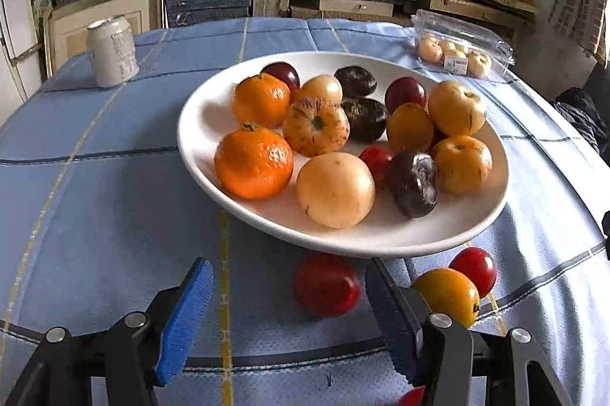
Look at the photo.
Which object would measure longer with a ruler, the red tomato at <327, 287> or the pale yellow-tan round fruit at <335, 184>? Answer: the pale yellow-tan round fruit
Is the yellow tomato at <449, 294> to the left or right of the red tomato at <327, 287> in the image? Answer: right
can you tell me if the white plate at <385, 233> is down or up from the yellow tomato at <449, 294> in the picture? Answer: up
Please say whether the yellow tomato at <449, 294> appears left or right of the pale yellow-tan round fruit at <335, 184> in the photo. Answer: right
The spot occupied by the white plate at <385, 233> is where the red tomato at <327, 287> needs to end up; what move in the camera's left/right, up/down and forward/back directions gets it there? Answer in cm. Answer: 3.8 centimetres to the right, 1.8 centimetres up and 3.5 centimetres forward
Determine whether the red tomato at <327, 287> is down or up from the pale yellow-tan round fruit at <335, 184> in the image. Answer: down
